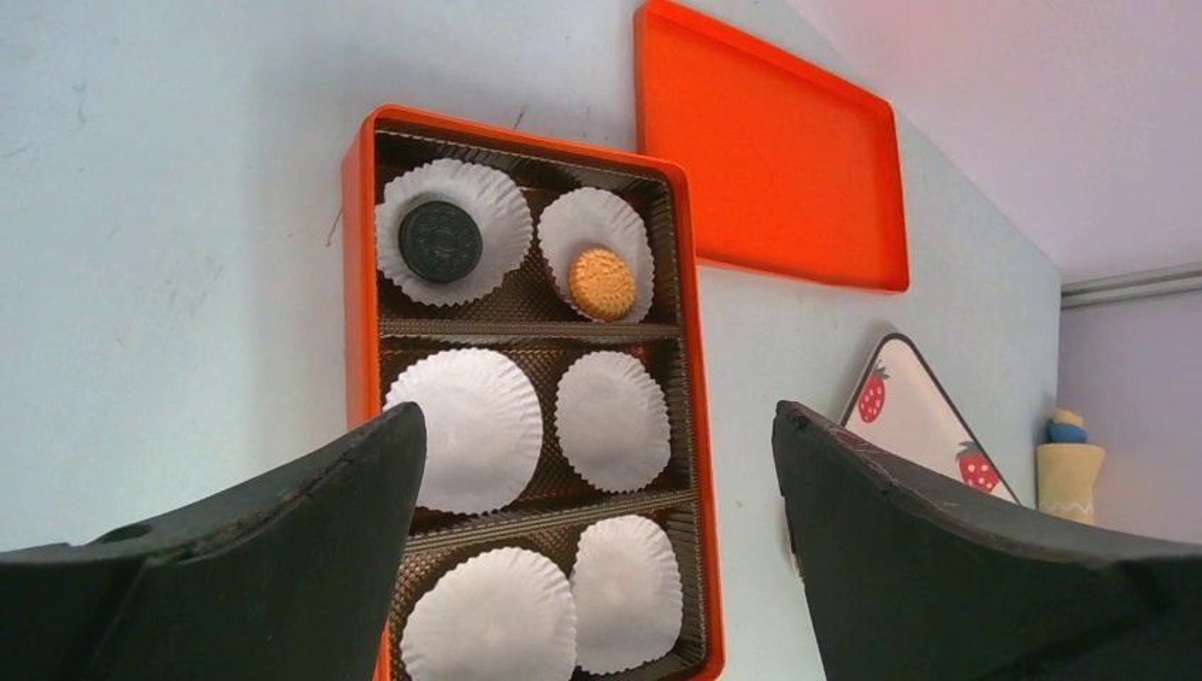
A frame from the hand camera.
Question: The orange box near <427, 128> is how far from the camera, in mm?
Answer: It's about 310 mm away.

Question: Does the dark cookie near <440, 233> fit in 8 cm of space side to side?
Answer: Yes

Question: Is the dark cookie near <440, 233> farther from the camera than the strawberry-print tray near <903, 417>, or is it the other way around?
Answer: My answer is the strawberry-print tray.

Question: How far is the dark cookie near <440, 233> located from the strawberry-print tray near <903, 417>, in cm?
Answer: roughly 47.2 cm

